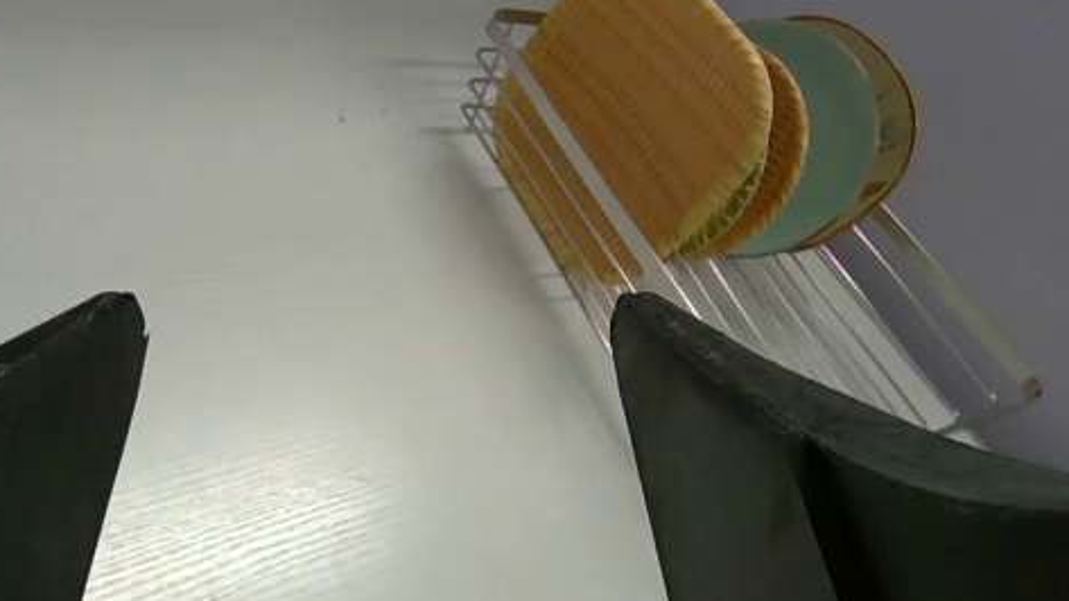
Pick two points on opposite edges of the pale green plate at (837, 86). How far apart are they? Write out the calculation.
Actual size ≈ 16.4 cm
Opposite edges: (803, 241), (814, 29)
Size in the image = √((814 - 803)² + (241 - 29)²) = 212 px
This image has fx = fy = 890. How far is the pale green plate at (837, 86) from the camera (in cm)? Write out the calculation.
Distance from the camera = focal length · actual size / size in the image = 890 · 16.4 / 212 = 68.8 cm
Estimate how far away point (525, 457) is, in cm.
53.6
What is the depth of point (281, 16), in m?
0.746
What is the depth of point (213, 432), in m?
0.459
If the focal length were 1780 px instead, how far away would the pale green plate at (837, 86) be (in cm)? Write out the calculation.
Distance from the camera = focal length · actual size / size in the image = 1780 · 16.4 / 212 = 137.7 cm
